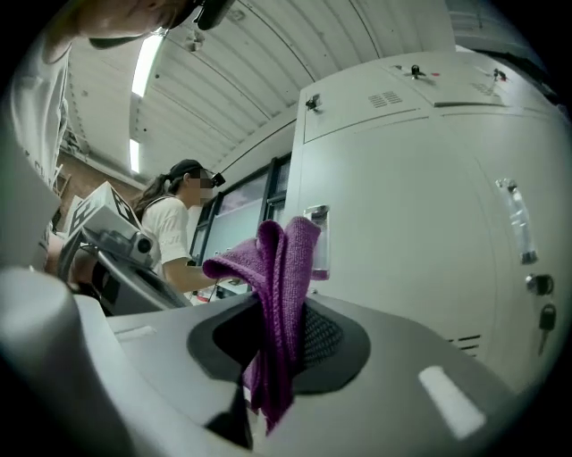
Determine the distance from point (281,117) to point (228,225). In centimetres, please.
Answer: Just about 185.0 centimetres.
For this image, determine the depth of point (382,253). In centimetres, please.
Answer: Around 13.5 centimetres.
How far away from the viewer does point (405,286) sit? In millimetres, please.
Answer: 108 millimetres, roughly.
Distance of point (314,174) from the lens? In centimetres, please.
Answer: 23.9 centimetres or so.
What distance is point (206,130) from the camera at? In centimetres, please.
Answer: The camera is 173.8 centimetres from point (206,130).
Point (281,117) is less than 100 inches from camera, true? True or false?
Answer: True.
